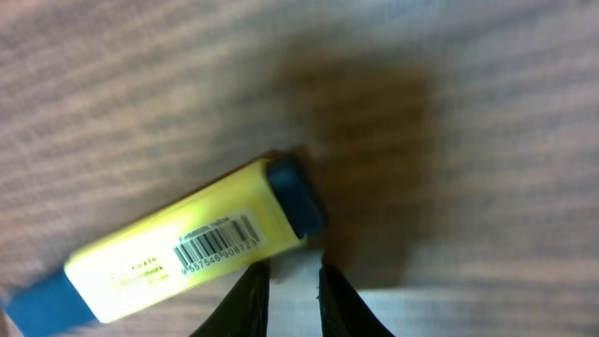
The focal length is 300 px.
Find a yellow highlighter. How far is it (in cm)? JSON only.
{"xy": [248, 218], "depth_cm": 8.6}
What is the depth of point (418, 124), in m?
0.081
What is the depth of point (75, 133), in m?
0.101
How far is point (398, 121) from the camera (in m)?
0.081
